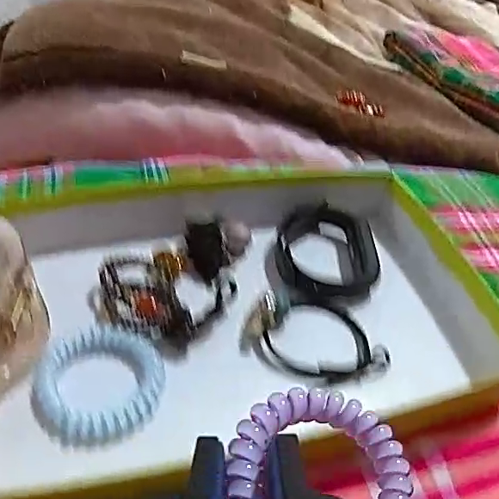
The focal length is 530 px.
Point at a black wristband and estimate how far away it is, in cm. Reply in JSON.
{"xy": [311, 218], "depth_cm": 29.1}
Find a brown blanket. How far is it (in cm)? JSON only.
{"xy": [277, 20], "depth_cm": 56.4}
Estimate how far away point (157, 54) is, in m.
0.41
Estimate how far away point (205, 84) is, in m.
0.42
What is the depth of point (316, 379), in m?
0.23
